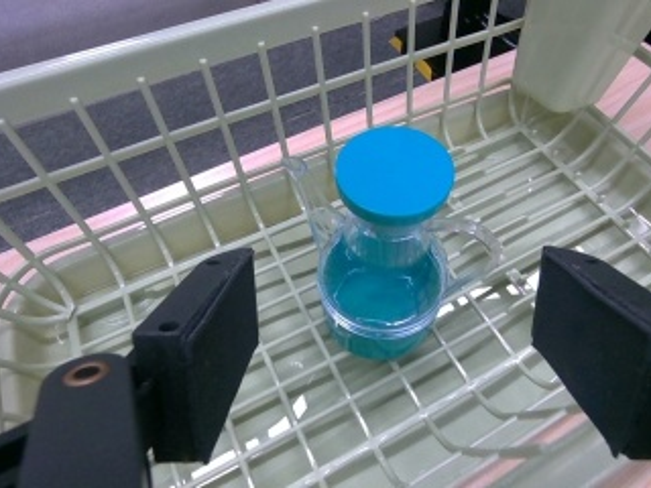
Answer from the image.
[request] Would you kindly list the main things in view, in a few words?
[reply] Toy-like clear teapot, pale rack, black gripper fingers
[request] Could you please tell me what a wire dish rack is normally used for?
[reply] It is normally used to hold washed dishes while they drain and dry.
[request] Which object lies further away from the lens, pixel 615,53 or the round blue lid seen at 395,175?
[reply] It would be pixel 615,53.
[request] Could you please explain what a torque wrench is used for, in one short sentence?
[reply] It is used to tighten bolts or nuts to a specific torque.
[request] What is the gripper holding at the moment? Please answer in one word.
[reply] Nothing
